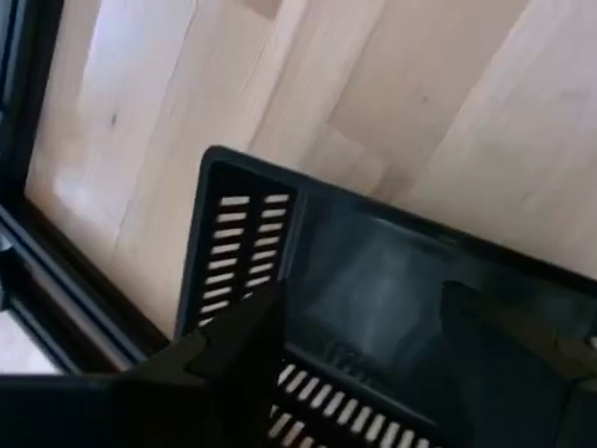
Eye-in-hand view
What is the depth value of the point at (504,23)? 13.9 cm
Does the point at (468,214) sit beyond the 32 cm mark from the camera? no
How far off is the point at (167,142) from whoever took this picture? 22.2 cm
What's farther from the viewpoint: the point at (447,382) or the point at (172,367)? the point at (447,382)
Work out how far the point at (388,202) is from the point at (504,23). 7.8 cm
